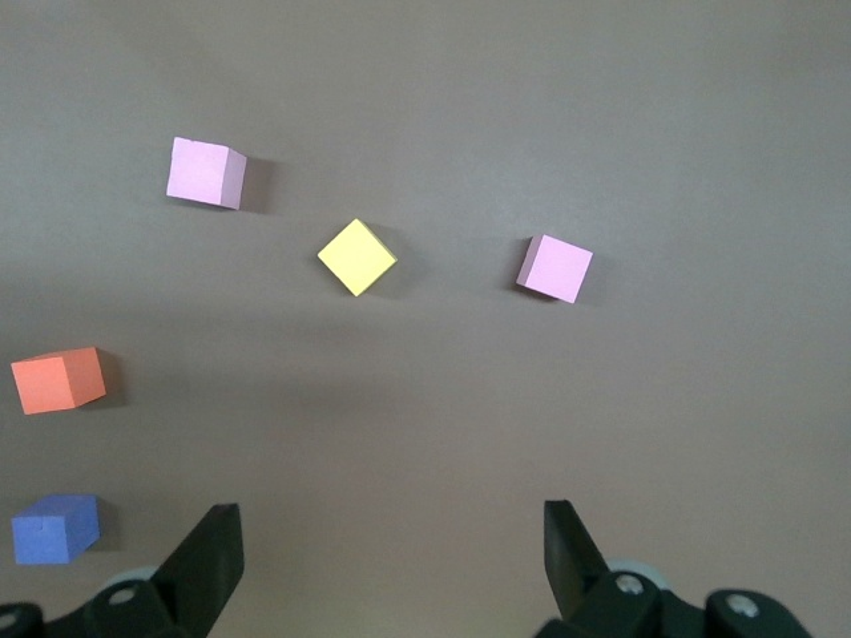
Would pushing the yellow block @ column 355, row 255 away from the light blue block @ column 57, row 528 send it rightward in this image?
(1) no (2) yes
(2) yes
Hit the light blue block @ column 57, row 528 sideways toward the farthest side edge of the frame. Which way is that, left or right?
(1) left (2) right
(2) right
Turn the image a quarter turn anticlockwise: which of the pink block @ column 208, row 172 or the orange block @ column 63, row 379 is then nearer the left-hand edge?
(1) the orange block (2) the pink block
(2) the pink block
To bring the pink block @ column 208, row 172 into the middle of the view after focusing on the yellow block @ column 355, row 255, should I tell the operator to pan left or right?
(1) left (2) right
(1) left
Sorting the light blue block @ column 57, row 528 and the yellow block @ column 355, row 255 by pixel row counted from the top, smallest first, which ends up first in the list: the yellow block @ column 355, row 255 or the light blue block @ column 57, row 528?
(1) the light blue block (2) the yellow block
(2) the yellow block
